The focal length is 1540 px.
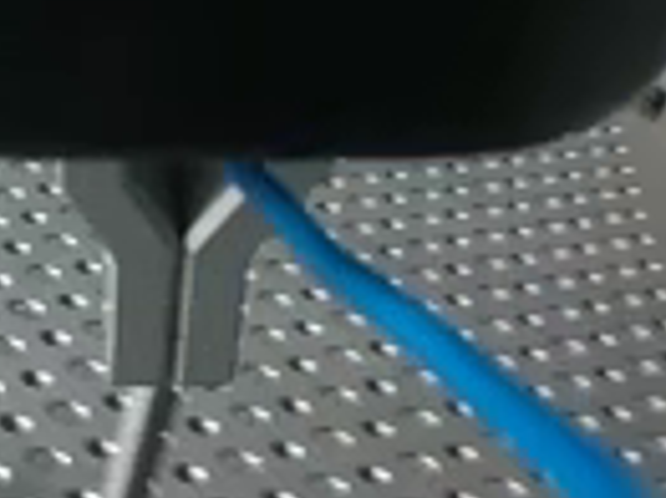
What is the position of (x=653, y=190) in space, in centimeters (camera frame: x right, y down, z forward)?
(10.9, -2.0, 56.6)

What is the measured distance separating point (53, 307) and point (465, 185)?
18.8 centimetres

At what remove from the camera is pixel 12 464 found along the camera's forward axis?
318mm

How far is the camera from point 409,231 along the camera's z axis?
481mm

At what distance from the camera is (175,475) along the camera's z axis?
13.23 inches

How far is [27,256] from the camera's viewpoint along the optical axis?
1.311 ft

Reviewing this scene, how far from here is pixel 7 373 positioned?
1.140ft

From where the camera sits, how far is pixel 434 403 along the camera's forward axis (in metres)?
0.39

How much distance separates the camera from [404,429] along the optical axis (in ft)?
1.23

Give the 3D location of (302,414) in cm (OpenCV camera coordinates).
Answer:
(-0.7, 4.0, 37.4)

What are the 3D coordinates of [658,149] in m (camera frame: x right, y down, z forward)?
(0.119, -0.037, 0.610)

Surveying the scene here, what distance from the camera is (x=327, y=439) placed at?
1.201 ft

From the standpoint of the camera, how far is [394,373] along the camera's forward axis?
0.40 metres
